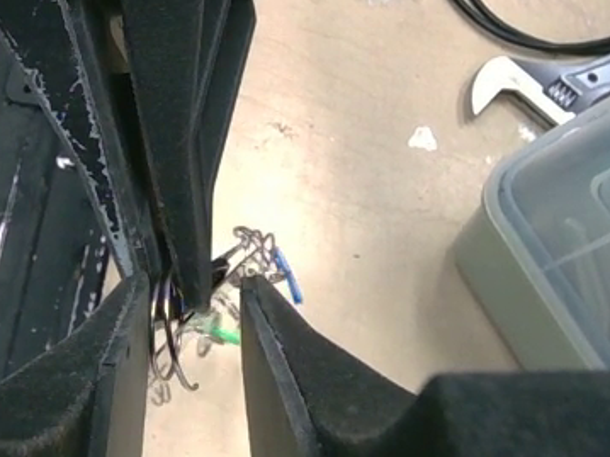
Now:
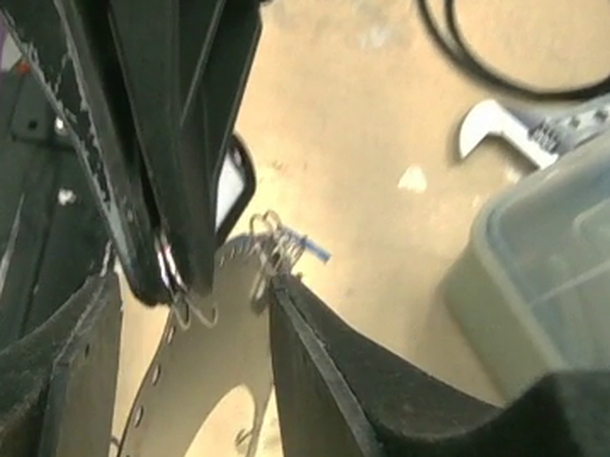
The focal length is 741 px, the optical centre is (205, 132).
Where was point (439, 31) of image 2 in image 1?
out of view
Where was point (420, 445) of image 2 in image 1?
on the gripper
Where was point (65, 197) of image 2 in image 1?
[63, 163]
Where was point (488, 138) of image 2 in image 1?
[502, 94]
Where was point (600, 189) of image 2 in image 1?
out of view
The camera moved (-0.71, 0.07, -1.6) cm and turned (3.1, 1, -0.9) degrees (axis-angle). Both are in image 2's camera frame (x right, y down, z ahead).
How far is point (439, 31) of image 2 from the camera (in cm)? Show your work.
In image 1: out of view, so can't triangulate
Depth ≈ 52.9 cm
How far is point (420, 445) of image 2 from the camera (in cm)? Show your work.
In image 1: it moves with the camera, so can't triangulate
Depth ≈ 5.3 cm
